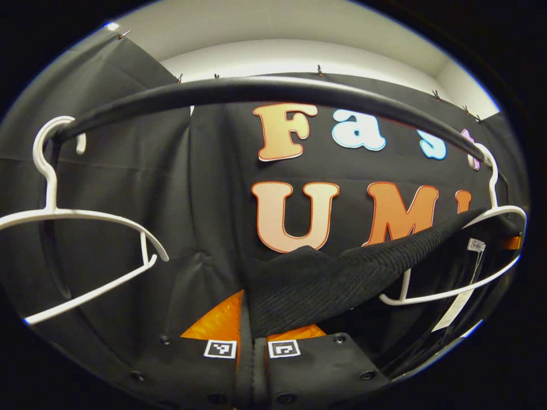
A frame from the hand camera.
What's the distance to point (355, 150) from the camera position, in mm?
627mm
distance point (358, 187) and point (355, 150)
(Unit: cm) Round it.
17cm
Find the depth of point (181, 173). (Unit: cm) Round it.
65cm
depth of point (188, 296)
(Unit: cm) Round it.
58cm
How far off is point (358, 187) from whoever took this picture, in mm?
610mm
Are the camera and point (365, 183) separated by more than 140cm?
no
